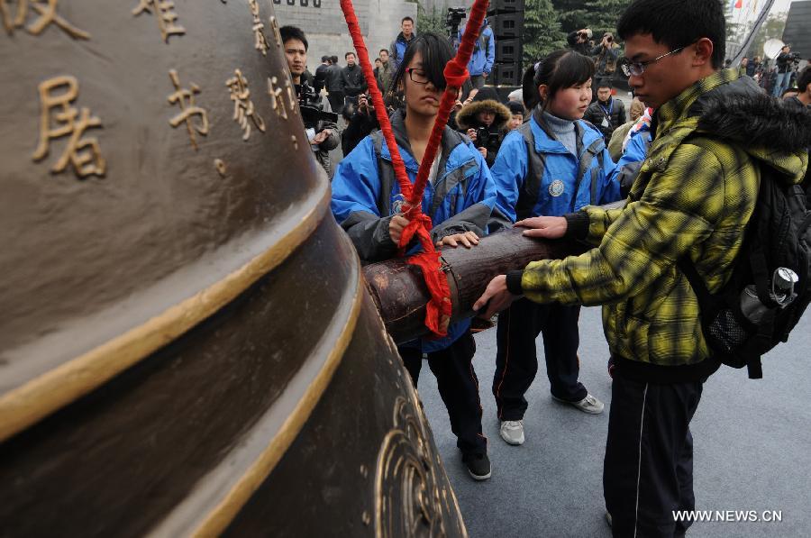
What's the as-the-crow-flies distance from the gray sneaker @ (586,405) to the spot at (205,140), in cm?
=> 256
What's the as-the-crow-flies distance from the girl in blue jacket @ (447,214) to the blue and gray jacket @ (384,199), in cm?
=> 22
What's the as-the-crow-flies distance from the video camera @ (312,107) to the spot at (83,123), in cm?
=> 287
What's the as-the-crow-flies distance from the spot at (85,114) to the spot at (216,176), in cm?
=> 16
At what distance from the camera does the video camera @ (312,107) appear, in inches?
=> 139
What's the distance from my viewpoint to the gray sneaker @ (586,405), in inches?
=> 118
